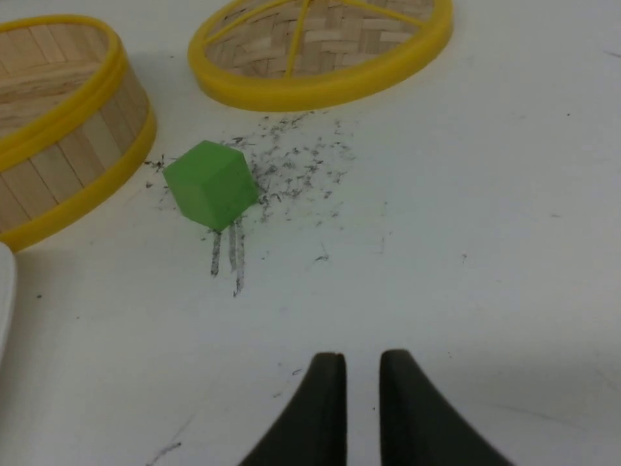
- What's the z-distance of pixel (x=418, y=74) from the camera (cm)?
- About 42.5 centimeters.
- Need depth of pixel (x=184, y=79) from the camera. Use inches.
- About 19.8 inches.
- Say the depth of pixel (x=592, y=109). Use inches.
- About 13.7 inches.
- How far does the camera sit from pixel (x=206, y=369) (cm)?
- About 27.2 centimeters.
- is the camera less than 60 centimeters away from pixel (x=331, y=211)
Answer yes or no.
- Yes.
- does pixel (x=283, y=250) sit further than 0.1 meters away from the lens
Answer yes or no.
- Yes.
